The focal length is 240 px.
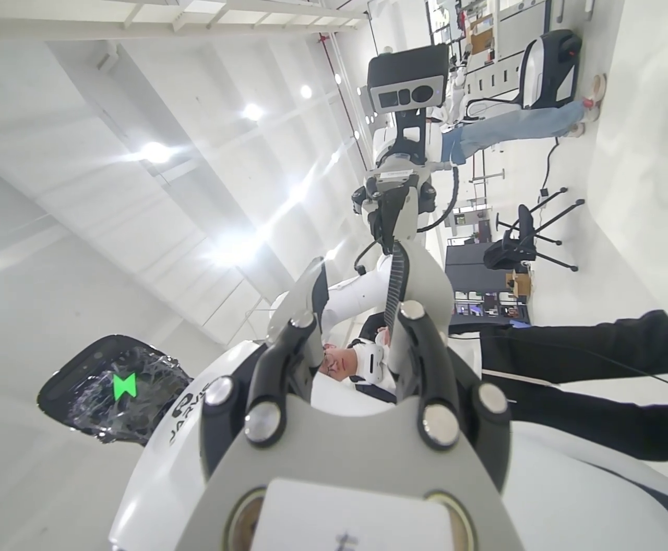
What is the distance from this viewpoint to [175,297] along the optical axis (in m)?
2.690

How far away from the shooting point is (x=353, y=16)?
16.494 feet

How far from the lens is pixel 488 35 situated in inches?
80.48

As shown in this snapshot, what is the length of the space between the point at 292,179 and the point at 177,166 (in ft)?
5.711

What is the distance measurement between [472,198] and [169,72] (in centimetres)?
525.0

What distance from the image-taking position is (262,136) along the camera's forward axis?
12.412ft

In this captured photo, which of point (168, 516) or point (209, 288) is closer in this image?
point (168, 516)

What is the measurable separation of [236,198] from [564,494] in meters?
3.865

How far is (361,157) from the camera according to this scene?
5.886 metres

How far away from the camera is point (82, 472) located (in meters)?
1.876

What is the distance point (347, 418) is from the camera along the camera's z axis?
60 millimetres

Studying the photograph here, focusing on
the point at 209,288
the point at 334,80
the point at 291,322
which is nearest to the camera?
the point at 291,322

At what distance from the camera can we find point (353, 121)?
564.3 cm

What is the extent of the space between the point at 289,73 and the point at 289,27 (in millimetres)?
886

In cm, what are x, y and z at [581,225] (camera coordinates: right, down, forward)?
(198.6, -28.6, 203.3)

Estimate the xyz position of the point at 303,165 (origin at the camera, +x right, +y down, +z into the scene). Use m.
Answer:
(-0.970, -1.772, 4.434)

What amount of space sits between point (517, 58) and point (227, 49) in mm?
3831

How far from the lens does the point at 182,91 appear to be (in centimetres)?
293.9

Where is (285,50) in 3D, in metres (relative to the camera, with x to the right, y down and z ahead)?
(-1.252, -3.785, 4.255)

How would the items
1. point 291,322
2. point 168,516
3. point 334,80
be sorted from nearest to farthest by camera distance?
point 291,322, point 168,516, point 334,80

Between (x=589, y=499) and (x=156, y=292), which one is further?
(x=156, y=292)

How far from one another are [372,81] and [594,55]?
259.5 cm

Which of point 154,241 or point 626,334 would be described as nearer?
point 626,334
